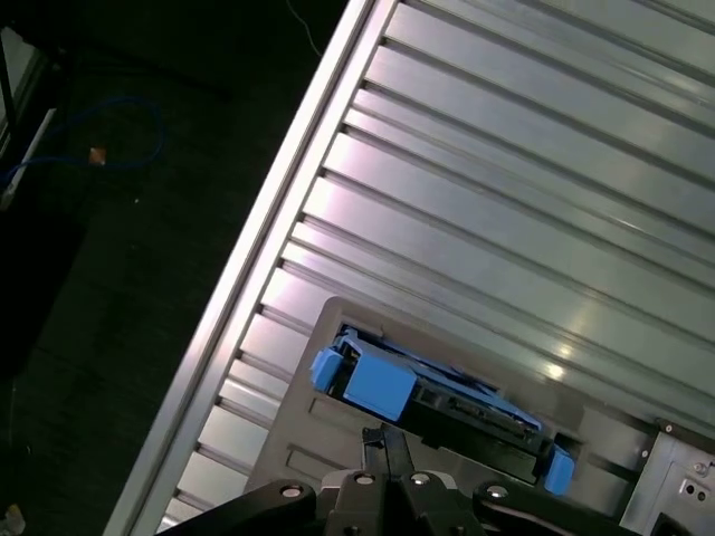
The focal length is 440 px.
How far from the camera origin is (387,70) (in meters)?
0.357

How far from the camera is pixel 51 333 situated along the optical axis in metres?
1.169

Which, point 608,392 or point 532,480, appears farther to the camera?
point 608,392

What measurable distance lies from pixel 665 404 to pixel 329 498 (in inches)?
13.65

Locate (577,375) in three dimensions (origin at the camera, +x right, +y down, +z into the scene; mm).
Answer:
(173, 81, 346)

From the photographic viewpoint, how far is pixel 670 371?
346 millimetres

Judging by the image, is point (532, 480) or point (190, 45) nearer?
point (532, 480)

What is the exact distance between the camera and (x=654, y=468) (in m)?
0.331

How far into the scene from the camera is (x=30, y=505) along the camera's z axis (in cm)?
115.8

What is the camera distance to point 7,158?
1.088 metres

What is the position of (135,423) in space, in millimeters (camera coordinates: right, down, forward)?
(-589, 399, 1161)

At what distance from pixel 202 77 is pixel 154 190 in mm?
335

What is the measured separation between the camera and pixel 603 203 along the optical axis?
35.1 cm

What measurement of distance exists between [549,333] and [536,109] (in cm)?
18.0

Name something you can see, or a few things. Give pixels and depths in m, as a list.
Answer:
- disk (446,399): 0.193 m

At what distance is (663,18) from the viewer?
1.164 ft

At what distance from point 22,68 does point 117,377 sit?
2.635ft
